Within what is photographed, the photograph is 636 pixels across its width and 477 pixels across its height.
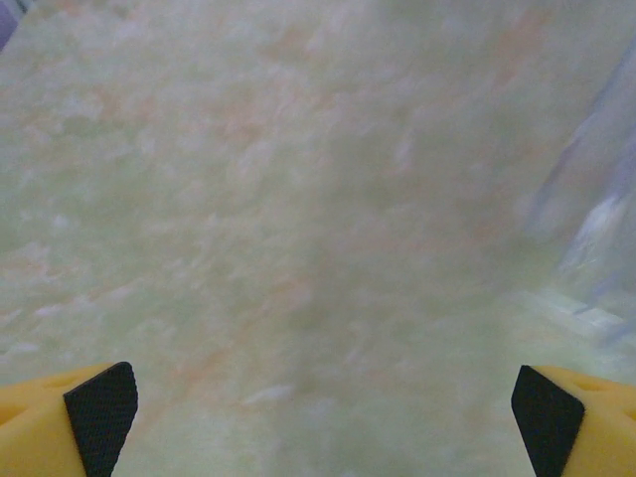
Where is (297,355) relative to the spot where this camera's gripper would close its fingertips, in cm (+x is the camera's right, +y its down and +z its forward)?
(-1.3, 4.1, 14.0)

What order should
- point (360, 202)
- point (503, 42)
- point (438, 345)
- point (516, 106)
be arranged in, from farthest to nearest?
point (503, 42) > point (516, 106) > point (360, 202) > point (438, 345)

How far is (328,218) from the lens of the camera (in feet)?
0.93

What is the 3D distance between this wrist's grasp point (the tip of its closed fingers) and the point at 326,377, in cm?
14.3

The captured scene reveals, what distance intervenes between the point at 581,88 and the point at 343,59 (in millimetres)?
212

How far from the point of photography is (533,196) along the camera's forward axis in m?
0.28

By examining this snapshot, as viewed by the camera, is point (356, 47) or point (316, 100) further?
point (356, 47)

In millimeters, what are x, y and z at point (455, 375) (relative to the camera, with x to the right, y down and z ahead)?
(80, 80, 226)

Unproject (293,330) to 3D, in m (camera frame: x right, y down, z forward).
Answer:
(-0.015, 0.057, 0.243)

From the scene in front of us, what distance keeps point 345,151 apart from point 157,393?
0.21 metres

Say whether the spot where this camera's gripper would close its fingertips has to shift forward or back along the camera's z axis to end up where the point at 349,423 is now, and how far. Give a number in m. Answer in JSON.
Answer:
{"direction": "forward", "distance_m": 0.120}

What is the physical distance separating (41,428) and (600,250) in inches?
12.13

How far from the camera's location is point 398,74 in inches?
13.98

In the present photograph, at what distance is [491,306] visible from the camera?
245 mm

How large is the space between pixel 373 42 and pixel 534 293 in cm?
27.6

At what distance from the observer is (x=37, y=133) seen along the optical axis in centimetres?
33.7

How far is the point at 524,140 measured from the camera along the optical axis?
31.1 centimetres

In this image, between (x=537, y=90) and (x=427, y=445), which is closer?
(x=427, y=445)

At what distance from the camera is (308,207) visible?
0.29 m

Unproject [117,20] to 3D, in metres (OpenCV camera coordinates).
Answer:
(-0.216, -0.235, 0.417)

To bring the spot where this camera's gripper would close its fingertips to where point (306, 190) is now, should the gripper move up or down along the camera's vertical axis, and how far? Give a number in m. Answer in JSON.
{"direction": "up", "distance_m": 0.066}

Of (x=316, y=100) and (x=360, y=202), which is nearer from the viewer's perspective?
(x=360, y=202)

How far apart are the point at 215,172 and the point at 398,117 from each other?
0.521 ft

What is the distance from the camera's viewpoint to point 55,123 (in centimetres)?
34.1

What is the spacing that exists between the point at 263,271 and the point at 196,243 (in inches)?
2.14

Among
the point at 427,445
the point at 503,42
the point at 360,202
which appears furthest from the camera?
the point at 503,42

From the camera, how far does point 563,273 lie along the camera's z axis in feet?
0.83
